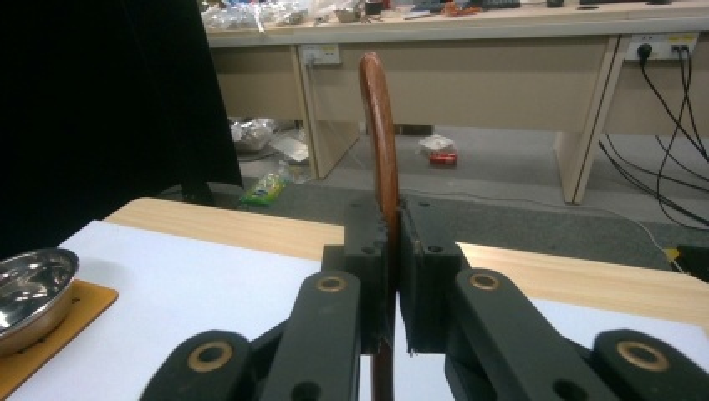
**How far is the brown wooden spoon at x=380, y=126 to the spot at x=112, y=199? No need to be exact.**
Somewhere around 159 centimeters.

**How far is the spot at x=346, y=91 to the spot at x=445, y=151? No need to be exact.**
Somewhere around 70 centimeters.

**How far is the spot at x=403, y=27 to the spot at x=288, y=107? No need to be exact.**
Somewhere around 69 centimeters.

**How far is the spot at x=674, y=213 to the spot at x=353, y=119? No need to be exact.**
Somewhere around 139 centimeters.

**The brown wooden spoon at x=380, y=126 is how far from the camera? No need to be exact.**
The depth is 9 centimeters.

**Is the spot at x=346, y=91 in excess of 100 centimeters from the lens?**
yes

